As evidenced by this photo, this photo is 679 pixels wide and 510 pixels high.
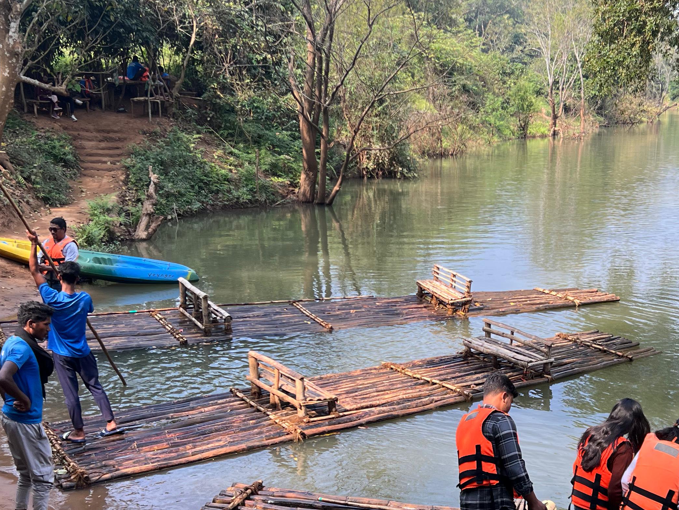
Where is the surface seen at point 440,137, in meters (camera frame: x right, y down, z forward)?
(5.47, -6.22, 41.20)

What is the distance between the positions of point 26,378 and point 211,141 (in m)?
24.3

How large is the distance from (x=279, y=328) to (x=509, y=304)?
162 inches

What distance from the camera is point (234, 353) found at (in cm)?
1141

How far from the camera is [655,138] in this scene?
184 feet

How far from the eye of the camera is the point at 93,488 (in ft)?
24.0

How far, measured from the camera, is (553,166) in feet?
124

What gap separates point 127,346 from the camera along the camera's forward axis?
11.4m

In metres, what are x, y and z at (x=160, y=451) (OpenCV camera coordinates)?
(-1.78, 2.01, 7.93)

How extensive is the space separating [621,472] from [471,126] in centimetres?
4662

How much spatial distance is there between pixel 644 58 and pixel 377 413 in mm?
11359

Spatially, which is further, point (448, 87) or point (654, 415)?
point (448, 87)

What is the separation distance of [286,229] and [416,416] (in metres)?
14.2

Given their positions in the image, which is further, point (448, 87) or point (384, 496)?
point (448, 87)

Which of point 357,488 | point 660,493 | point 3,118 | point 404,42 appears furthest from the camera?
point 404,42

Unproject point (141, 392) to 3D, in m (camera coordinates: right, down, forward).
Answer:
(-2.43, 1.74, 9.89)

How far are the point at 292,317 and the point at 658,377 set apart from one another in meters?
6.16

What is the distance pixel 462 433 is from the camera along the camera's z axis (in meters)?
4.70

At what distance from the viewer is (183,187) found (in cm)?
2510

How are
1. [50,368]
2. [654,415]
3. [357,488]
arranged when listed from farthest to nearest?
1. [654,415]
2. [357,488]
3. [50,368]

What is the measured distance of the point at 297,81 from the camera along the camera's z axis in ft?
98.0

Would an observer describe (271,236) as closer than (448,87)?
Yes

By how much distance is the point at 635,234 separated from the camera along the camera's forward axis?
20129mm
